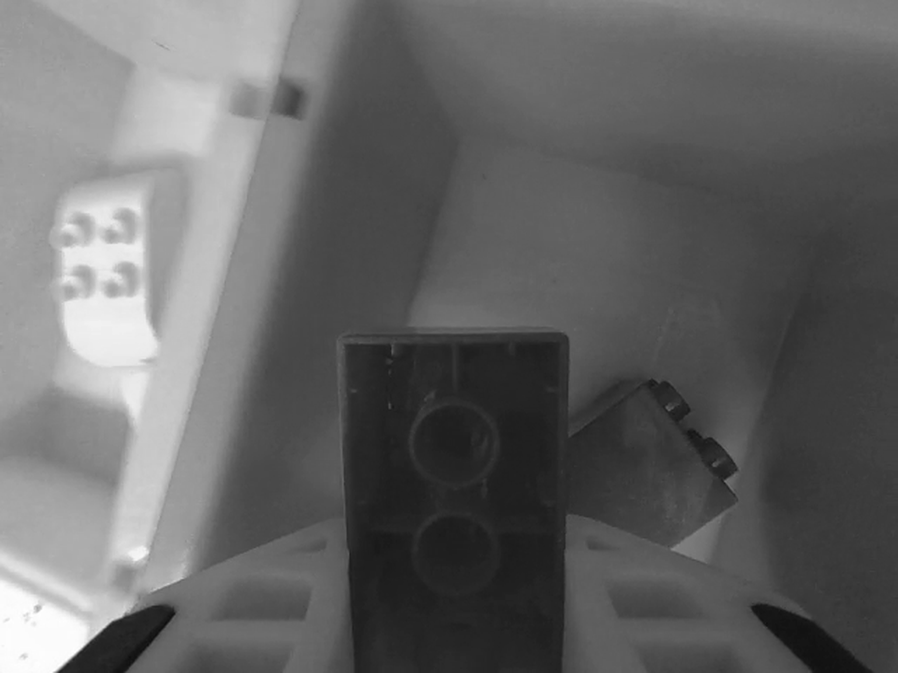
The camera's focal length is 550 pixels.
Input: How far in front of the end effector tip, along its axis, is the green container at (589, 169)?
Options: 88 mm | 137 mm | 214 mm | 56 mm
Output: 88 mm
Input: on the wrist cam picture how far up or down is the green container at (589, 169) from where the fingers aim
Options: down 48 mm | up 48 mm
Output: up 48 mm
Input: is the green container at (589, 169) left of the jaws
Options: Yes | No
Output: No
